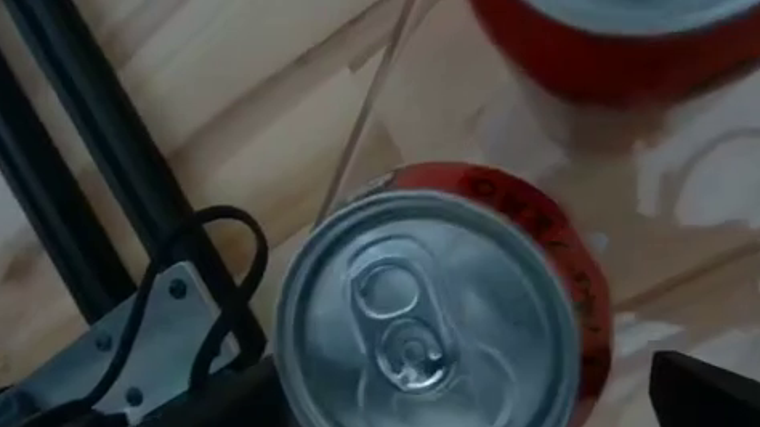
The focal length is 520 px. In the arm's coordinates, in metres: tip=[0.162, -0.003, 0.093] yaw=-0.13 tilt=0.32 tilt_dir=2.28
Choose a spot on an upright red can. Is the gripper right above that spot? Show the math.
Upright red can: pixel (433, 329)
Going straight down, the gripper lands at: (468, 378)
Error right in the picture ≈ -0.003 m
Error up in the picture ≈ 0.015 m
Picture right, in the arm's axes = (cos(yaw), sin(yaw)) = (cos(-0.13), sin(-0.13)) = (0.992, -0.130)
Picture up, in the arm's axes = (-sin(yaw), cos(yaw)) = (0.130, 0.992)
Move = error right · picture right + error up · picture up = -0.003 · (0.992, -0.130) + 0.015 · (0.130, 0.992) = (-0.001, 0.015) m
New position = tip + move = (0.162, -0.003) + (-0.001, 0.015) = (0.161, 0.012) m
Length of the move = √((-0.001)² + 0.015²) = 0.015 m
Lined up (within 0.02 m)? 0.015 < 0.02, so yes
